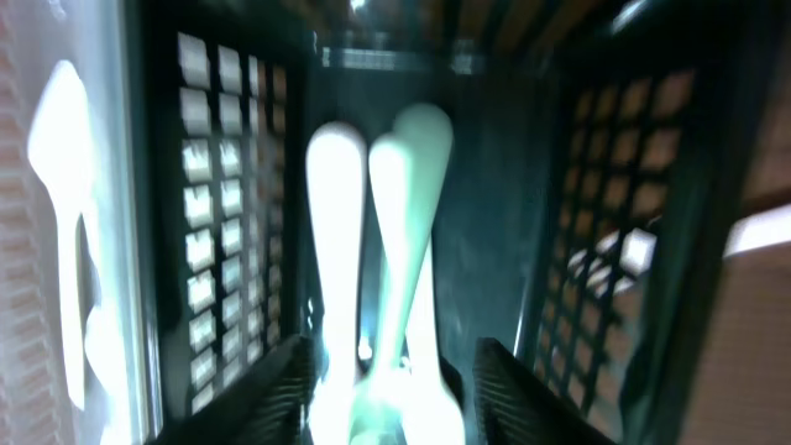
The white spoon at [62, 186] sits 18.3 centimeters from the gripper's fingertips.
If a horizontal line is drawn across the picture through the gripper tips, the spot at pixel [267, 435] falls below it.
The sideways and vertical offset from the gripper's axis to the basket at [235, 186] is 4.8 centimeters to the left and 3.0 centimeters up.
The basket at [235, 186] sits 7.1 centimeters from the gripper's fingertips.
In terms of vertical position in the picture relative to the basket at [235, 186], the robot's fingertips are further down.
